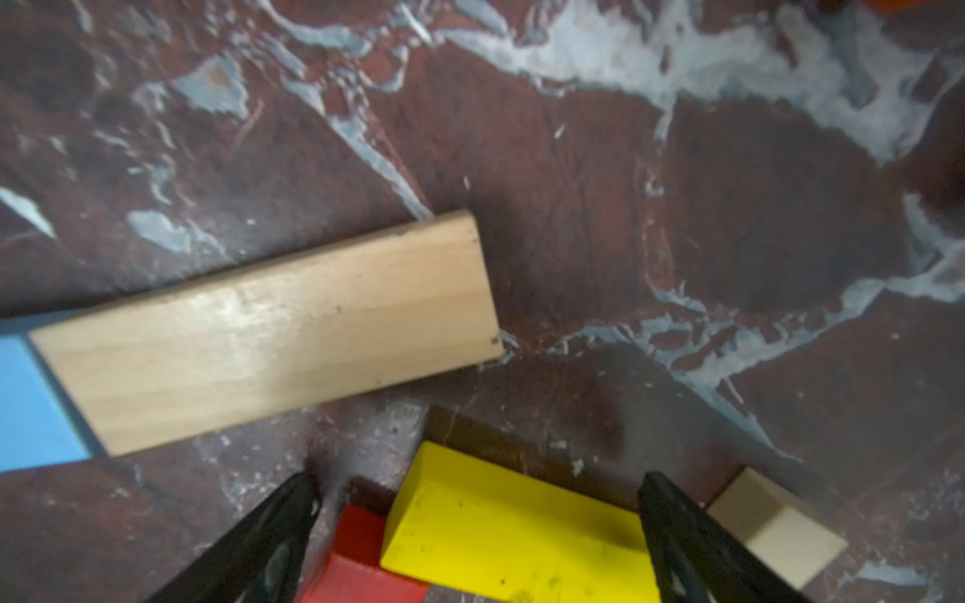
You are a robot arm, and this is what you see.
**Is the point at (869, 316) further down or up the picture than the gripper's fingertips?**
up

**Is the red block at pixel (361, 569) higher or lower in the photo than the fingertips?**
lower

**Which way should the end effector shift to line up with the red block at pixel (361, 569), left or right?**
left

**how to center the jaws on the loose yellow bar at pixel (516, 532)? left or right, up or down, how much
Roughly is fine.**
right 1 cm; down 1 cm

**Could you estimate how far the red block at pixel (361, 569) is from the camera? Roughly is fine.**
9 cm

